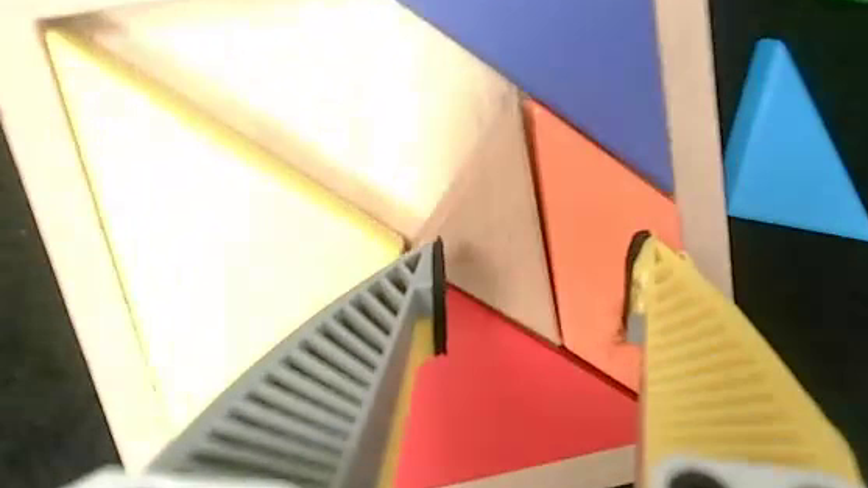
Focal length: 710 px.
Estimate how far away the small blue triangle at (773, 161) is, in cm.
13.6
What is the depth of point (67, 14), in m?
0.121
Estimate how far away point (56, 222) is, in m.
0.128
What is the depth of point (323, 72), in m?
0.130
